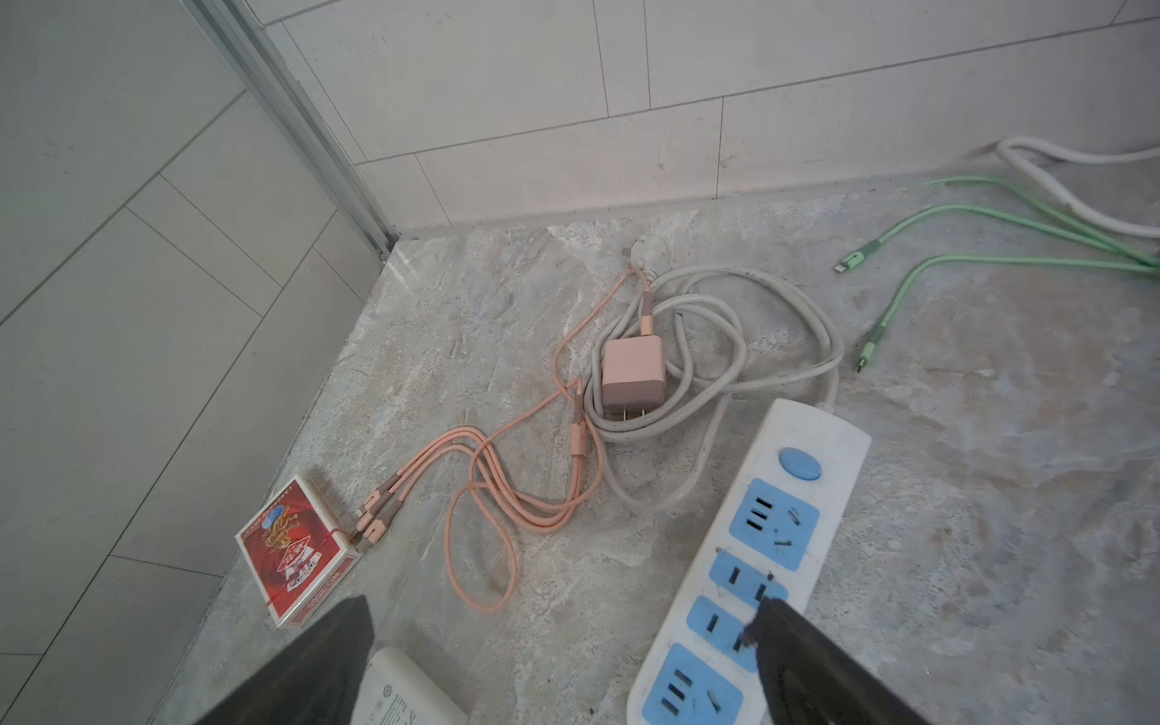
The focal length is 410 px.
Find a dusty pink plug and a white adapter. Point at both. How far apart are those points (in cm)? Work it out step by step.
Dusty pink plug: at (632, 376), depth ≈ 27.0 cm
White adapter: at (403, 690), depth ≈ 21.4 cm
Difference in the image plane ≈ 20.3 cm
Depth difference = 27.0 − 21.4 = 5.6 cm
Total distance = √(difference in the image plane² + depth difference²) = √(20.3² + 5.6²) = 21.1 cm
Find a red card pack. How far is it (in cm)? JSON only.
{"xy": [294, 551], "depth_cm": 28.2}
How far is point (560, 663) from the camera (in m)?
0.224
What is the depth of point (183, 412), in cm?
33.1
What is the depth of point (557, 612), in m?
0.236
